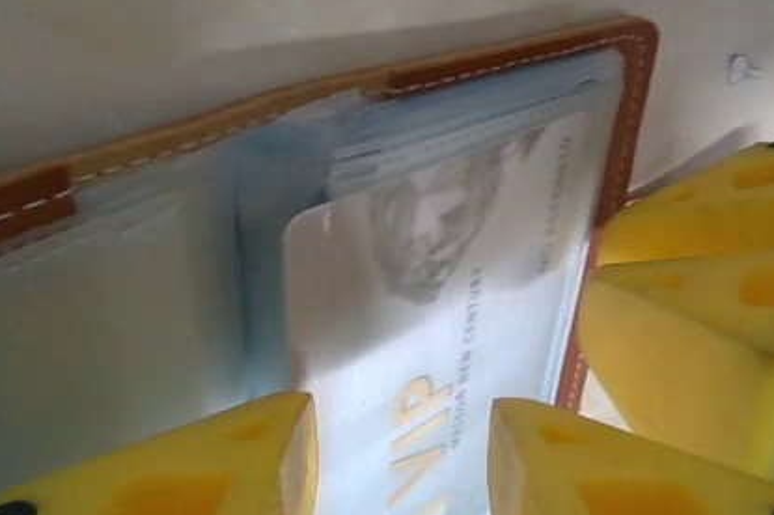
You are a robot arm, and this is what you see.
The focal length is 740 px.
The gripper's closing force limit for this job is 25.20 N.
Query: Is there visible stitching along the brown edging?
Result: Yes, there is.
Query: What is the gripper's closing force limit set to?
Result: 25.20 N
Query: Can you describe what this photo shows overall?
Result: An open holder with brown stitched edging and clear plastic sleeves lies on a pale surface, with a light-coloured card in one of the sleeves. Yellow gripper fingers with orange patches reach in from the bottom, and more yellow parts are visible at the right. The picture is somewhat blurry.
